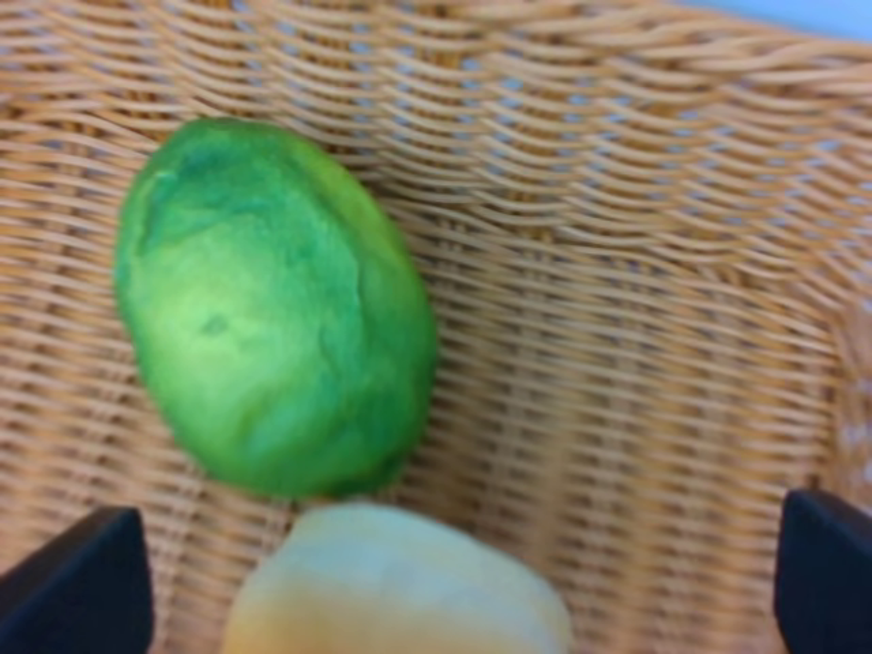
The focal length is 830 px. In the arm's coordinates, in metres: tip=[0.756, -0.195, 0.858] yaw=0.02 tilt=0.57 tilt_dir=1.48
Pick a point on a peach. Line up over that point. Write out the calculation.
Peach: at (395, 579)
Spot straight below the gripper: (426, 516)
Offset right in the image ≈ -0.006 m
Offset up in the image ≈ -0.011 m
Image right, in the arm's axes = (cos(yaw), sin(yaw)) = (cos(0.02), sin(0.02)) = (1.000, 0.020)
Image up, in the arm's axes = (-sin(yaw), cos(yaw)) = (-0.020, 1.000)
Move = offset right × image right + offset up × image up = -0.006 × (1.000, 0.020) + (-0.011) × (-0.020, 1.000) = (-0.006, -0.011) m
New position = tip + move = (0.756, -0.195) + (-0.006, -0.011) = (0.750, -0.206) m
Distance to move = √((-0.006)² + (-0.011)²) = 0.013 m
Already lined up (within 0.02 m)? 0.013 < 0.02, so yes
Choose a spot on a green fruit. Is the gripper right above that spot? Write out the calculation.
Green fruit: at (273, 308)
Spot straight below the gripper: (426, 516)
Offset right in the image ≈ -0.032 m
Offset up in the image ≈ 0.042 m
Image right, in the arm's axes = (cos(yaw), sin(yaw)) = (cos(0.02), sin(0.02)) = (1.000, 0.020)
Image up, in the arm's axes = (-sin(yaw), cos(yaw)) = (-0.020, 1.000)
Move = offset right × image right + offset up × image up = -0.032 × (1.000, 0.020) + 0.042 × (-0.020, 1.000) = (-0.033, 0.041) m
New position = tip + move = (0.756, -0.195) + (-0.033, 0.041) = (0.723, -0.154) m
Distance to move = √((-0.033)² + 0.041²) = 0.053 m
Lined up (within 0.02 m)? 0.053 ≥ 0.02, so no
